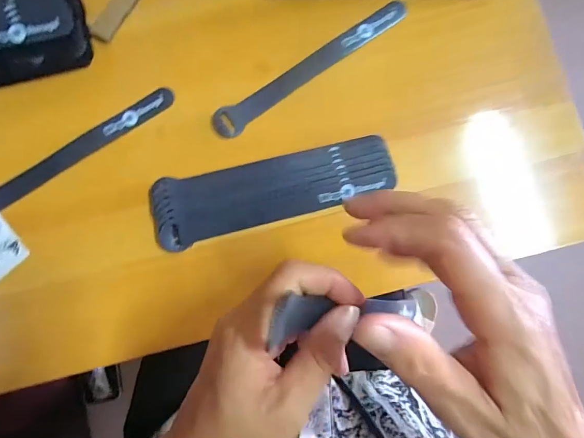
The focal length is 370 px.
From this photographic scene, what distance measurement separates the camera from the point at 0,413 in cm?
56.1

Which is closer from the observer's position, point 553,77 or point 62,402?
point 553,77

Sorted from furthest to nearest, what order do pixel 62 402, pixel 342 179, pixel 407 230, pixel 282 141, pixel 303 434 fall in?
pixel 62 402 → pixel 282 141 → pixel 342 179 → pixel 303 434 → pixel 407 230

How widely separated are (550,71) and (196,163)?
12.92 inches

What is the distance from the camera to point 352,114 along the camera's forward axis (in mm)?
381

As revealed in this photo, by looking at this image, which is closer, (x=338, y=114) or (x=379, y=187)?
(x=379, y=187)

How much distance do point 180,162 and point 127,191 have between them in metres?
0.053

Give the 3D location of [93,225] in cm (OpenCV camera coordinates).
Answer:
(-17.2, 0.5, 31.6)

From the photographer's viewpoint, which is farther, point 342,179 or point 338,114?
point 338,114

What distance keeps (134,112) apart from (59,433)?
63.9 centimetres

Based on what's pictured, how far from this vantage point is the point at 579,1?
1.414m

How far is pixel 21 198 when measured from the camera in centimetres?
31.3

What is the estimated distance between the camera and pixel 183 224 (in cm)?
30.9

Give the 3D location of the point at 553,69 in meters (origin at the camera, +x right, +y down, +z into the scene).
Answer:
(0.232, -0.134, 0.331)

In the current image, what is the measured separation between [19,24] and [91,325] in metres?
0.254

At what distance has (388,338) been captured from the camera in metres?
0.138

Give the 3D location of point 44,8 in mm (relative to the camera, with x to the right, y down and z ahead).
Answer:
(-202, -172, 289)

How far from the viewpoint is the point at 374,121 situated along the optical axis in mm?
383

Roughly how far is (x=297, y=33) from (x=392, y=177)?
0.160 m

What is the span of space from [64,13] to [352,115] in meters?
0.275

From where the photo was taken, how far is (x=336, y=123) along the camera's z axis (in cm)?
38.1

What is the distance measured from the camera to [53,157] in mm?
314

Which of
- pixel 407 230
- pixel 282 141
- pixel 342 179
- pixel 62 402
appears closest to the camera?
pixel 407 230
